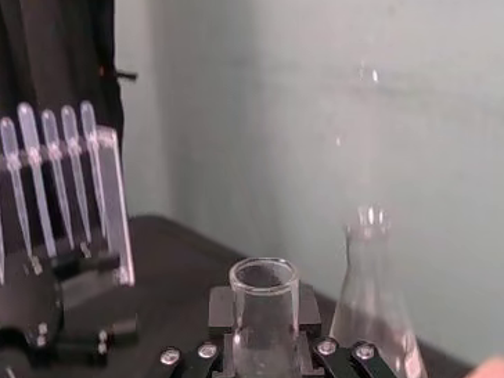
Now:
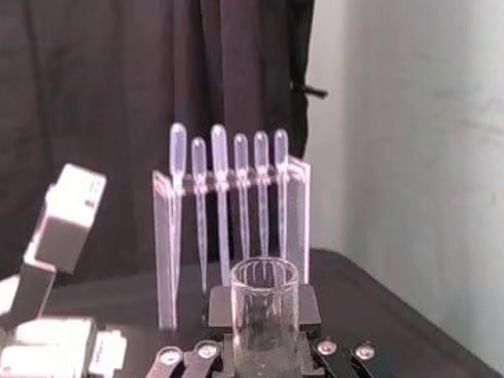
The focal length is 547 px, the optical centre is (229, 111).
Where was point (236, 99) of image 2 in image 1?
[46, 88]
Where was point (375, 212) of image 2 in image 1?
[195, 179]
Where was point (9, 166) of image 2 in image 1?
out of view
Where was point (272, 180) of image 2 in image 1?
[83, 150]
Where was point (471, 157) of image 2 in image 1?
[265, 115]
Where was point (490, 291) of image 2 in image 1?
[294, 226]
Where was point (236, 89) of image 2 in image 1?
[44, 77]
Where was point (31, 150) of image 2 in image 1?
out of view
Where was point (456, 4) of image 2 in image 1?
out of view
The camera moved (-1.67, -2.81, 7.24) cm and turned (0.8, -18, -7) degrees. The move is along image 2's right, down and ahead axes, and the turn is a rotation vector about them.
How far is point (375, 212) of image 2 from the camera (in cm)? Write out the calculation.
Same point in image 1: (195, 179)
Lens distortion: small
Corrected for the turn = (195, 179) rotated by (-0.8, 18, 7) degrees = (361, 195)
Disparity in y = 195 - 212 = -17 px
Pixels from centre = 195 - 111 = 84 px
Depth = (focal length * move down - pixels from centre * move ahead) / disparity = (547 * (-2.81) - 84 * 7.24) / (-17) = (-1537.07 - 608.16) / (-17) = -2145.23 / (-17) = 126.2 cm
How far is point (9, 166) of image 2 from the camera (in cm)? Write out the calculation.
Same point in image 1: out of view, so can't triangulate
Depth by eye ≈ 124.1 cm
